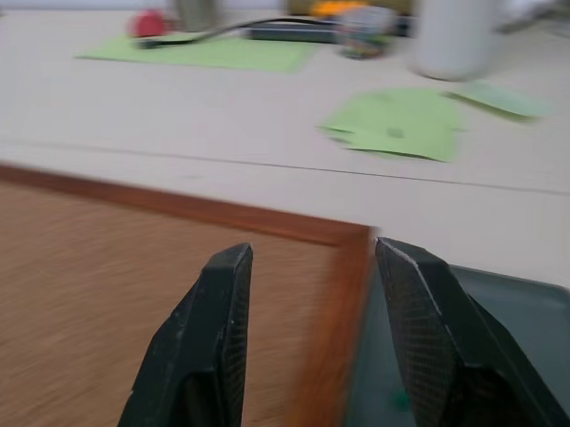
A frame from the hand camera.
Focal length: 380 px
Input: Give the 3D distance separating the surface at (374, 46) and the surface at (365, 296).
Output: 31.9 cm
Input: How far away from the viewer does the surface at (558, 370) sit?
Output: 15.1 cm
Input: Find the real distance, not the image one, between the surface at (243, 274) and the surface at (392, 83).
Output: 35.3 cm
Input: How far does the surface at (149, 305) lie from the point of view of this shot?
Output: 18.5 cm
